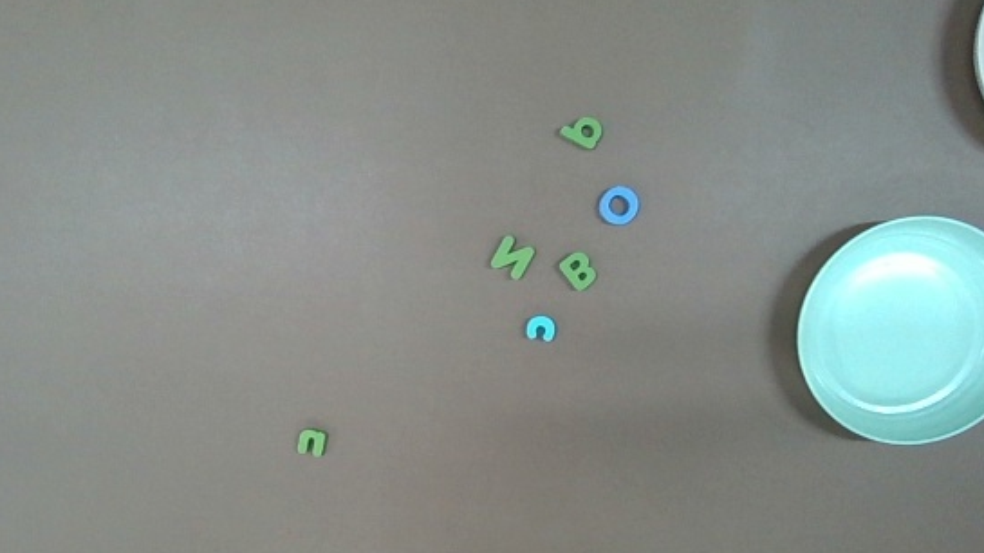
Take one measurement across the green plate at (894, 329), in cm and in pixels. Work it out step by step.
Actual span ≈ 19.5 cm
Edges: (895, 221), (895, 443)
Apparent span = 443 − 221 = 222 px
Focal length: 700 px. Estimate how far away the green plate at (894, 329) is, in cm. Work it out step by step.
Depth = focal length × actual span / apparent span = 700 × 19.5 / 222 = 61.5 cm
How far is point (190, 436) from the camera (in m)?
0.662
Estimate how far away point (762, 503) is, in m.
0.649
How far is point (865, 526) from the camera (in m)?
0.648
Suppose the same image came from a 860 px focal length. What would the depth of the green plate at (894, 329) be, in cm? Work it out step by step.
Depth = focal length × actual span / apparent span = 860 × 19.5 / 222 = 75.5 cm
